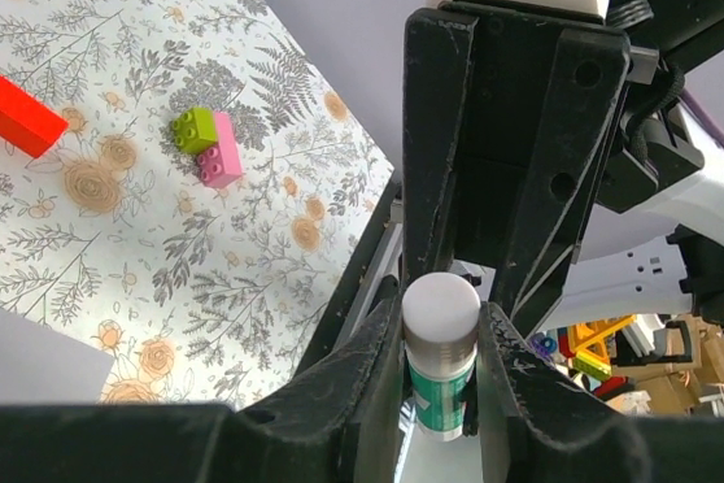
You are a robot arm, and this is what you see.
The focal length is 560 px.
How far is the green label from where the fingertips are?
0.9 in

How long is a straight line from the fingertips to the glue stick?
0.5 in

